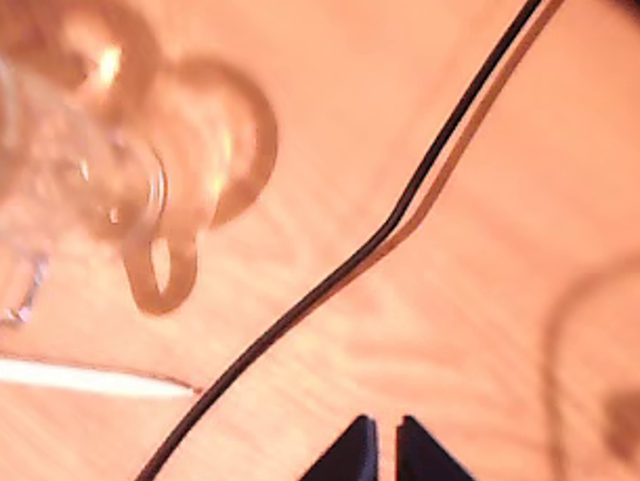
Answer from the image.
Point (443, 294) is 0.0cm above the table.
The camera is 33.7cm above the table.
